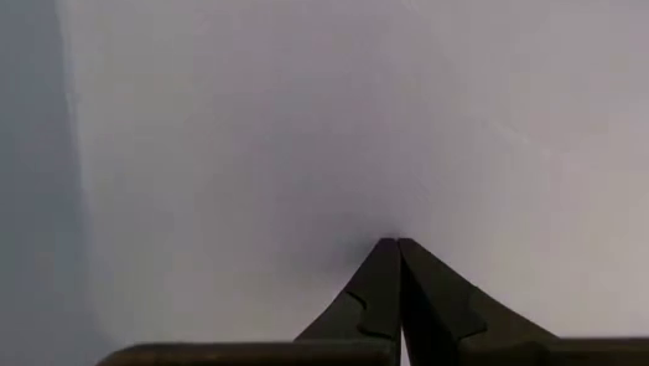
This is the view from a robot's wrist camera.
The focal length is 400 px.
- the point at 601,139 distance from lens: 10.6 cm
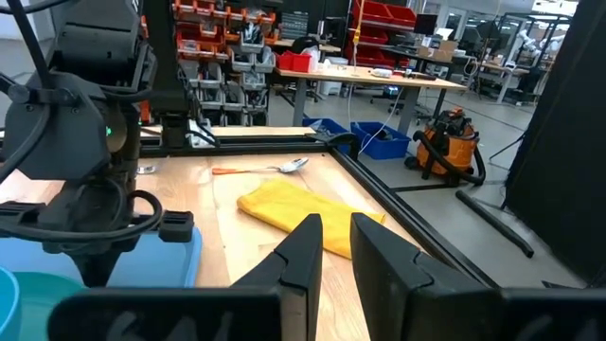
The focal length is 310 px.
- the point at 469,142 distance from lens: 242.2 cm
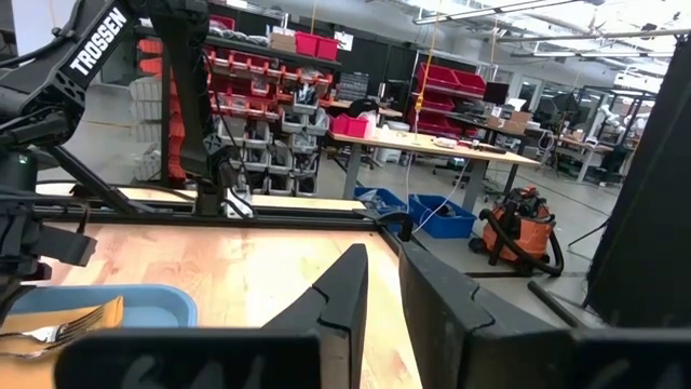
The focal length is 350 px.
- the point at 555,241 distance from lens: 268.1 cm
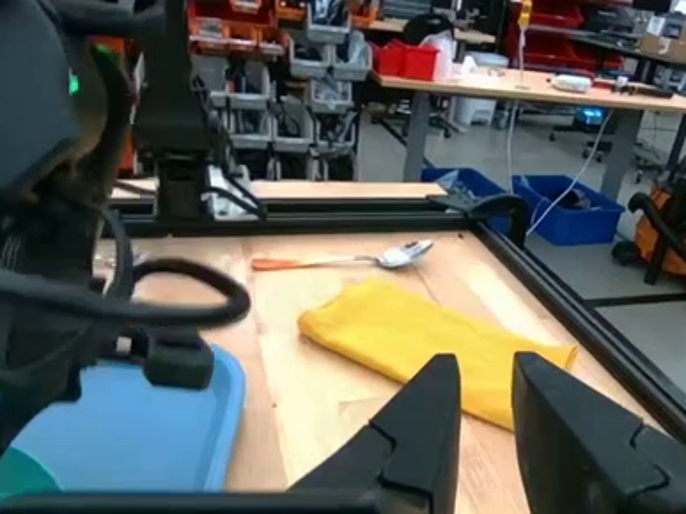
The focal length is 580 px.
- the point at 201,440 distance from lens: 39.7 cm
